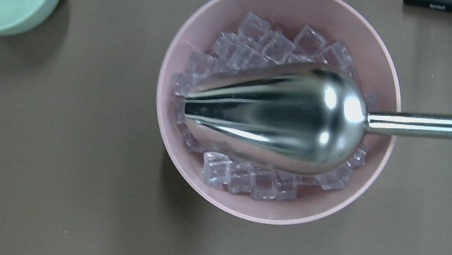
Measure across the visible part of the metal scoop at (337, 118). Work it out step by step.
Physical span ≈ 7.5 cm
Endpoints: (337, 71), (337, 165)
Span in the image = 165 - 71 = 94 px
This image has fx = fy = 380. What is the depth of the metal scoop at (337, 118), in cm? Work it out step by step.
Distance = focal length * physical span / span in the image = 380 * 7.5 / 94 = 30.3 cm
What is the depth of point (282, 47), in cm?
35.7
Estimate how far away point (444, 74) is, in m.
0.413
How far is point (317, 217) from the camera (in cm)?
30.7
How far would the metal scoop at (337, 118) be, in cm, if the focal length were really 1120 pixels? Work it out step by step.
Distance = focal length * physical span / span in the image = 1120 * 7.5 / 94 = 89.4 cm
